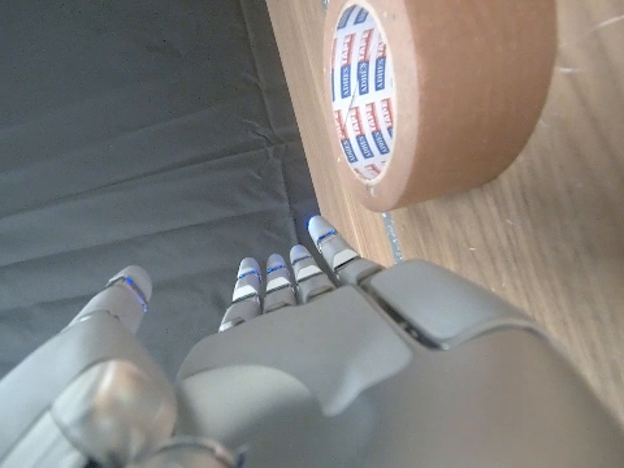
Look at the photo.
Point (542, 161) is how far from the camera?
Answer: about 0.127 m
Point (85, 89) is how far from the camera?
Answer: about 0.524 m
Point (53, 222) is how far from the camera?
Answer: about 0.490 m
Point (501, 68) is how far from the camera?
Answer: about 0.111 m
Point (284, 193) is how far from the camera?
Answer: about 0.545 m
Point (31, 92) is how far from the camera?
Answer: about 0.511 m
